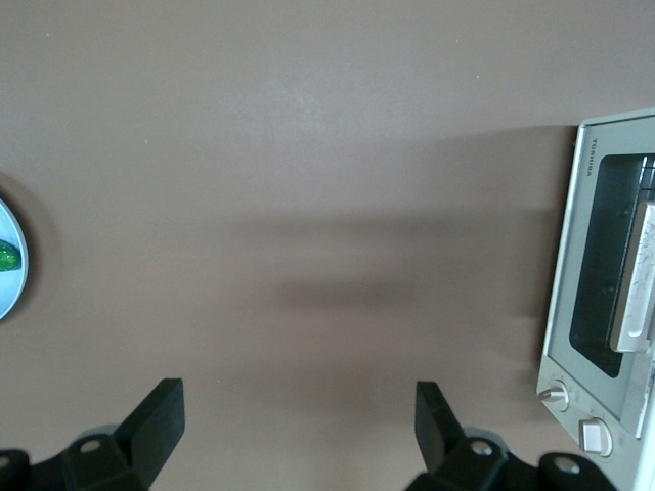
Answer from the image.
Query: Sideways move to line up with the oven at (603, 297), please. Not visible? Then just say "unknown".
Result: 29.5 centimeters right.
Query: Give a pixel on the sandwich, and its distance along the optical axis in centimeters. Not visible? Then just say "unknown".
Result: unknown
